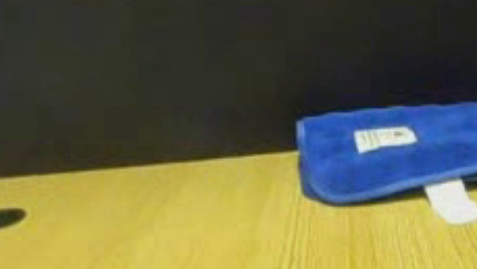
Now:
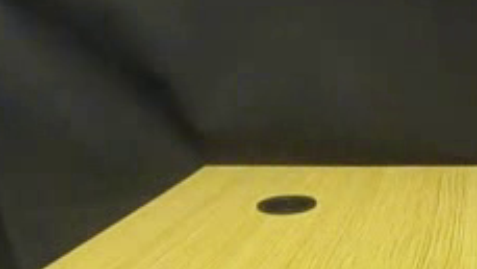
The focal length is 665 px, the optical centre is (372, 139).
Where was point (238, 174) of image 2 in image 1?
out of view
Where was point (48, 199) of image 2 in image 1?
out of view
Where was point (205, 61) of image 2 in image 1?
out of view
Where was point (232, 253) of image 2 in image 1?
out of view
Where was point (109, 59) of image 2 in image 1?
out of view
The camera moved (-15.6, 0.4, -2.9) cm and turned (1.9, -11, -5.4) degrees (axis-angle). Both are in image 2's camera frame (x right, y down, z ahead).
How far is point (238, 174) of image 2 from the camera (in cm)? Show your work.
Same point in image 1: out of view, so can't triangulate
Estimated depth ≈ 70.5 cm
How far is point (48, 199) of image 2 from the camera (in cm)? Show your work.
Same point in image 1: out of view, so can't triangulate
Estimated depth ≈ 69.4 cm
